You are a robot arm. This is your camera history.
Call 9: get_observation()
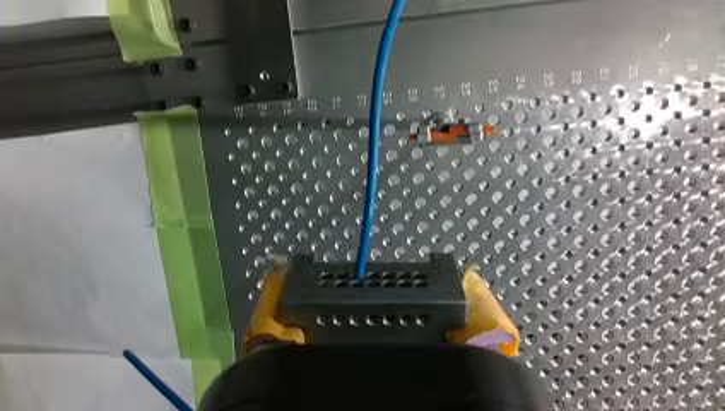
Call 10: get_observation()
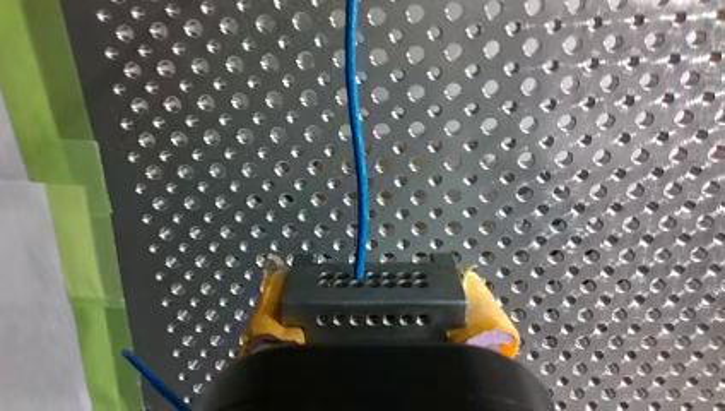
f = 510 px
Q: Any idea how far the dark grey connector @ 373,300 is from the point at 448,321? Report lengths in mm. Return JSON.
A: {"value_mm": 17}
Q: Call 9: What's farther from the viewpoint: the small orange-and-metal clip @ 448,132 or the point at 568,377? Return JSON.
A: {"value": "point at 568,377"}
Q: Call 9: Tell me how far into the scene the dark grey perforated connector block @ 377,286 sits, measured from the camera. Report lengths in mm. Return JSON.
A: {"value_mm": 121}
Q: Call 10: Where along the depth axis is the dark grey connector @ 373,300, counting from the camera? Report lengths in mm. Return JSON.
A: {"value_mm": 114}
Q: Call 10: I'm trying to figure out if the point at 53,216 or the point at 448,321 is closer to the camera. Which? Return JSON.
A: {"value": "point at 448,321"}
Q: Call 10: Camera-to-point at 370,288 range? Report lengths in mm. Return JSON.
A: {"value_mm": 118}
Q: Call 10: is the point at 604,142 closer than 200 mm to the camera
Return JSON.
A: {"value": false}
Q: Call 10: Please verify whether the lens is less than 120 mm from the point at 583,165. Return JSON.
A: {"value": false}
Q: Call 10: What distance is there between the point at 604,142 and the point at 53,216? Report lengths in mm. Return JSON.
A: {"value_mm": 337}
